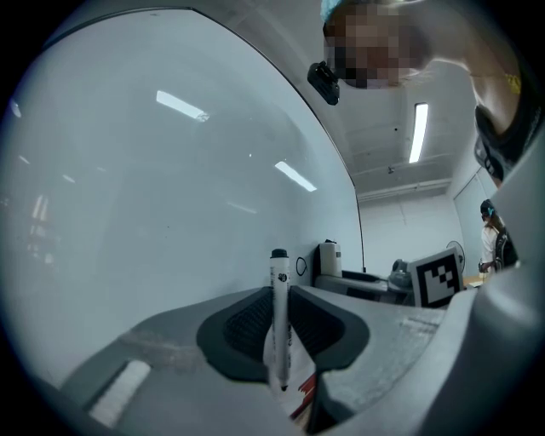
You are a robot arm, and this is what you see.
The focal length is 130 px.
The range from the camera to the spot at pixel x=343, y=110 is 161.7 centimetres.
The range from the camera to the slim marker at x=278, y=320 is 9.3 centimetres.
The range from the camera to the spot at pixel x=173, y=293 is 6.8 centimetres.
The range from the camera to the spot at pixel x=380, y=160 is 220.8 centimetres.
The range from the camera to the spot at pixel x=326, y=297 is 7.4 centimetres.
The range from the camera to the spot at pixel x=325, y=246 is 18.3 centimetres.
